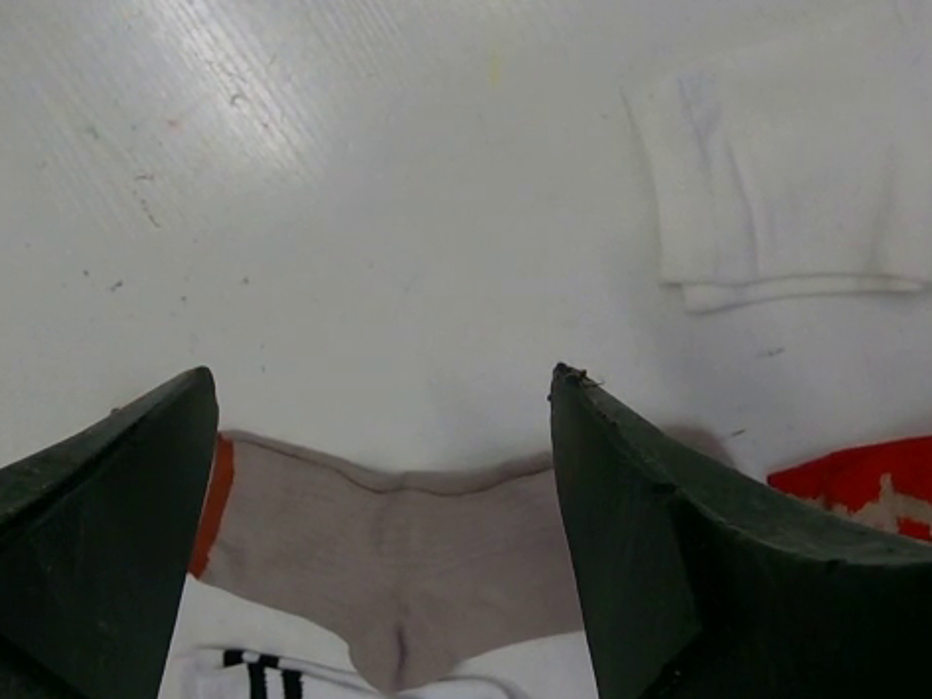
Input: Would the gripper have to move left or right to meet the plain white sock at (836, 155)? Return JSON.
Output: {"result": "right"}
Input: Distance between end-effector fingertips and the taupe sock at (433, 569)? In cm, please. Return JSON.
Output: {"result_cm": 21.6}
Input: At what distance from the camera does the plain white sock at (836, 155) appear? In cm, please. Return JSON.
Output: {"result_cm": 27.1}
